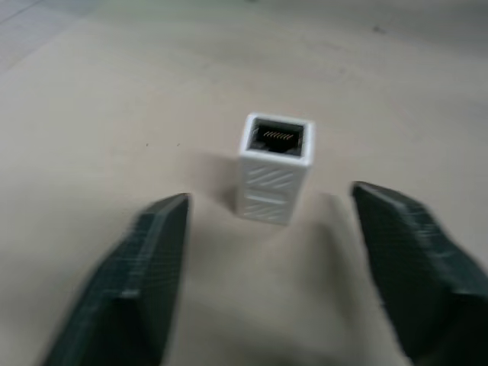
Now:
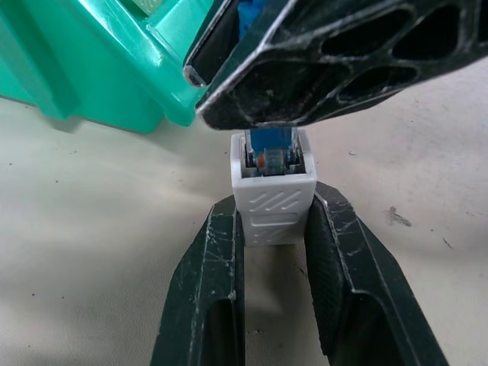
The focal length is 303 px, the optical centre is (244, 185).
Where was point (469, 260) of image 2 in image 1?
[410, 39]
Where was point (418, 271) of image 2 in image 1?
[382, 39]
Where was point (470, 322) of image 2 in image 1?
[405, 54]
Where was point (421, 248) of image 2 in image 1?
[386, 34]
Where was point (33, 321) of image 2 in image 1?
[190, 46]
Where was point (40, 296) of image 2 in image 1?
[190, 40]
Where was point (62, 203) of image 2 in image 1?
[192, 13]
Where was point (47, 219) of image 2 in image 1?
[185, 18]
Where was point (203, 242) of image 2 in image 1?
on the gripper
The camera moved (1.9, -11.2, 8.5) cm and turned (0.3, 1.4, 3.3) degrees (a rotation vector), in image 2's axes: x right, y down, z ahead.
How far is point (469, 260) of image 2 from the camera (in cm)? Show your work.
In image 1: (410, 39)
Lens distortion: small
Corrected for the turn = (410, 39) rotated by (-0.3, -1.4, -3.3) degrees = (392, 34)
Disparity in y = 34 - 260 = -226 px
Pixels from centre = 34 - 185 = -151 px
Depth = (focal length × move down - pixels from centre × move ahead) / disparity = (303 × (-11.2) - (-151) × 8.5) / (-226) = (-3393.6 - (-1283.5)) / (-226) = -2110.1 / (-226) = 9.3 cm
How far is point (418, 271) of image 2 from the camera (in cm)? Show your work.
In image 1: (382, 39)
Lens distortion: small
Corrected for the turn = (382, 39) rotated by (-0.3, -1.4, -3.3) degrees = (364, 35)
Disparity in y = 35 - 271 = -236 px
Pixels from centre = 35 - 185 = -150 px
Depth = (focal length × move down - pixels from centre × move ahead) / disparity = (303 × (-11.2) - (-150) × 8.5) / (-236) = (-3393.6 - (-1275)) / (-236) = -2118.6 / (-236) = 9.0 cm
